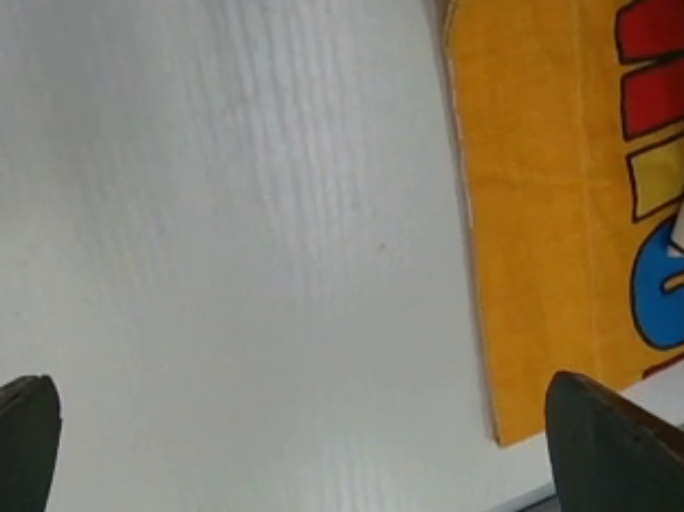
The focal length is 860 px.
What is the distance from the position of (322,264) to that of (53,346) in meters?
0.084

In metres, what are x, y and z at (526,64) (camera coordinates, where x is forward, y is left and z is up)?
(0.273, -0.057, 0.059)

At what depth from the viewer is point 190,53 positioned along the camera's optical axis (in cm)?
22.8

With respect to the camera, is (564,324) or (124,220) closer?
(124,220)

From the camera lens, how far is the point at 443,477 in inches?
12.62

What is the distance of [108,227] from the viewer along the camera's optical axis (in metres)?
0.233

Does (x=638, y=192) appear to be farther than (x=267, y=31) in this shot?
Yes

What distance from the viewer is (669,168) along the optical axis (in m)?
0.317

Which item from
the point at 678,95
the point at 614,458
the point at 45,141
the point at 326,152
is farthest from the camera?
the point at 678,95

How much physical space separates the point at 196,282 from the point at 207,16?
75 mm

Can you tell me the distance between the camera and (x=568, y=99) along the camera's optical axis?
28.6 centimetres

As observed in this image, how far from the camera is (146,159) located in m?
0.232

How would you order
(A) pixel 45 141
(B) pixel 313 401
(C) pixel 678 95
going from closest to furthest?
(A) pixel 45 141 < (B) pixel 313 401 < (C) pixel 678 95

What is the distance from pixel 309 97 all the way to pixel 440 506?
16.8 cm

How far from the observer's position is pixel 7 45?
20.7 centimetres

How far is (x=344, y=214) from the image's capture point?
26.4 cm

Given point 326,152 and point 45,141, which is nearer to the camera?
point 45,141

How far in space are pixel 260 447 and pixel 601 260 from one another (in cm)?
14.0

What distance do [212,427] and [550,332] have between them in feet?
0.425

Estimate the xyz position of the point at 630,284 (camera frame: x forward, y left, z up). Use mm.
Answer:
(328, -108, -11)

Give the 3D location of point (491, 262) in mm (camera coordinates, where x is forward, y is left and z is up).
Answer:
(295, -50, -2)

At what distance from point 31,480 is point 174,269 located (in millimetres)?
118

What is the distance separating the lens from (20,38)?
0.208 metres
